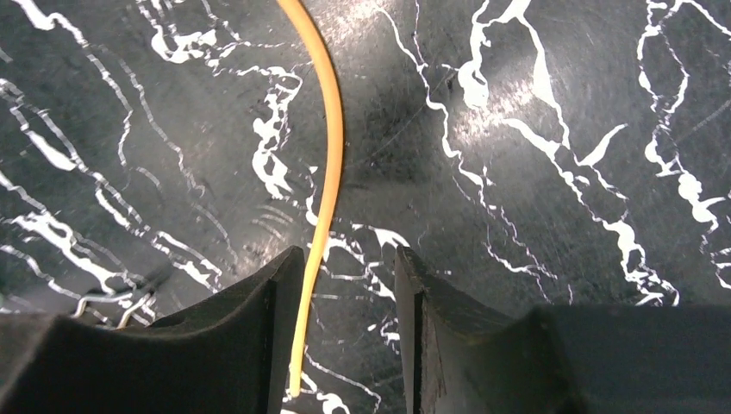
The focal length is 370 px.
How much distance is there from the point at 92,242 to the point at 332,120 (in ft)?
0.581

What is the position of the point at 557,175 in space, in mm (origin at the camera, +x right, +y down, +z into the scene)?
(90, -17, 176)

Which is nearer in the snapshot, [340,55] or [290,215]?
[340,55]

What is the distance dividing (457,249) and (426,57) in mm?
99

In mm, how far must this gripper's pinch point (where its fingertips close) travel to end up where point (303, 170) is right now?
61

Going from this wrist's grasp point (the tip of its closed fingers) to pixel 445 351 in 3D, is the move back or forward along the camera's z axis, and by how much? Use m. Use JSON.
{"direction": "back", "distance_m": 0.090}

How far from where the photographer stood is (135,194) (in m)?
0.211

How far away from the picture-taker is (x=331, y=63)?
0.165 metres

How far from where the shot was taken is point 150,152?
19.7 centimetres

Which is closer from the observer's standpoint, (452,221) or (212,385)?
(212,385)

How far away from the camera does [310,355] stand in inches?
10.02

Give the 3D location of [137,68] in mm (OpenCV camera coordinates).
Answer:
(-109, -68, 177)

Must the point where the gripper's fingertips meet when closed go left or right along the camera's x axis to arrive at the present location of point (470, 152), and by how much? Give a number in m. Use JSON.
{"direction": "right", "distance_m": 0.057}

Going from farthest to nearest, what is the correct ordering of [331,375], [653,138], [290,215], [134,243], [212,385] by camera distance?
[331,375] → [134,243] → [290,215] → [653,138] → [212,385]

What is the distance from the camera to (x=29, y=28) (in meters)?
0.174

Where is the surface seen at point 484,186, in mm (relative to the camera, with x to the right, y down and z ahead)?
(58, -12, 183)

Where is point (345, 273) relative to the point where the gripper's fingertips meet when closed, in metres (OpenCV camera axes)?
(-0.004, 0.019, 0.069)

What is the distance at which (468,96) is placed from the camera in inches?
6.46

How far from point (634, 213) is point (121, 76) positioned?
25.8 cm

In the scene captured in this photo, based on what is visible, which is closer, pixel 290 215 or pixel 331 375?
pixel 290 215

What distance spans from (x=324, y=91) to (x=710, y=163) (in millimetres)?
175

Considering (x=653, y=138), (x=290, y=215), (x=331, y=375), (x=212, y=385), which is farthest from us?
(x=331, y=375)

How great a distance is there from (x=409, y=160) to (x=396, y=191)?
0.059ft

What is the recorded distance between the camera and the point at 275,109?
6.99 inches

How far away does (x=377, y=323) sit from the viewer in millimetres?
233

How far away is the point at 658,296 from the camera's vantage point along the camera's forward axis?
199 millimetres

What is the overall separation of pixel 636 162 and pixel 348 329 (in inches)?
7.12
